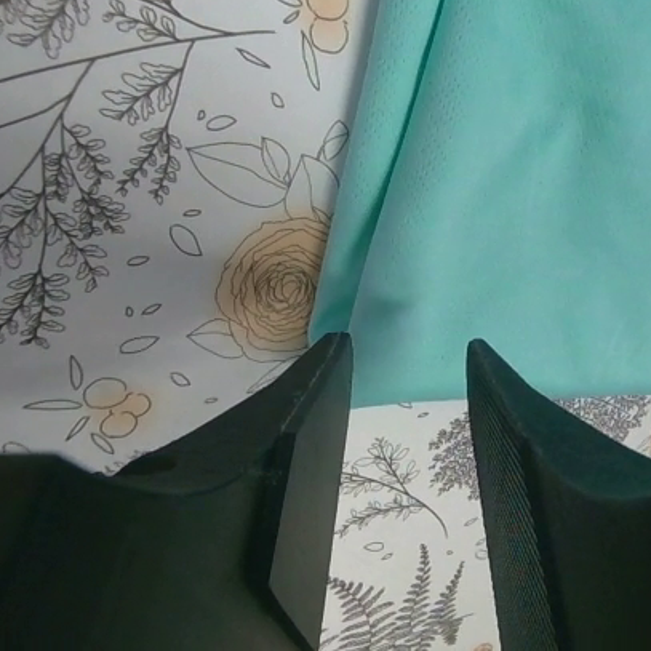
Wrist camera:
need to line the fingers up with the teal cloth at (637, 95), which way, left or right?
right
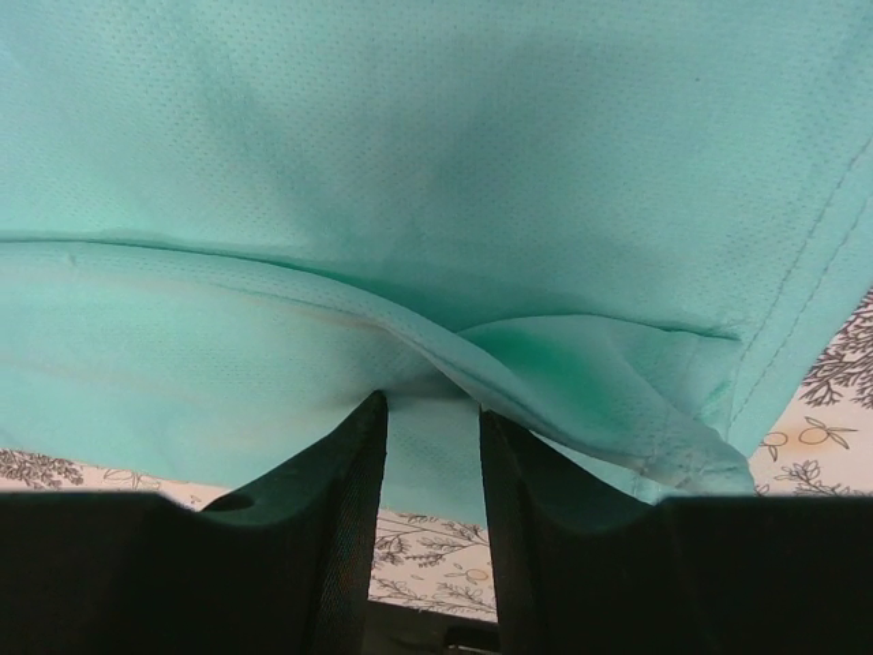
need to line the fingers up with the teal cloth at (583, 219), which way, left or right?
right
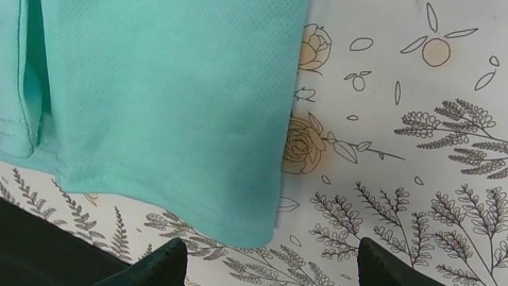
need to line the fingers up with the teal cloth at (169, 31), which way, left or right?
left
